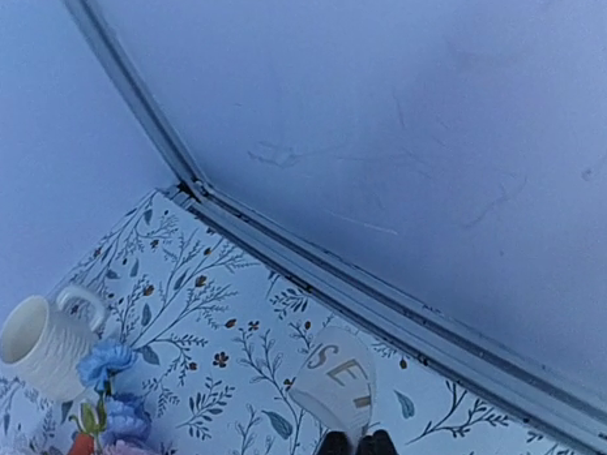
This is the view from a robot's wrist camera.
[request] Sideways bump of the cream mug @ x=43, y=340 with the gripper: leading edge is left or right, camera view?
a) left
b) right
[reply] a
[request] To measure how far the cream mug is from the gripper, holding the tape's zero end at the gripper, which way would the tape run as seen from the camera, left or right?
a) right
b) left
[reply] b
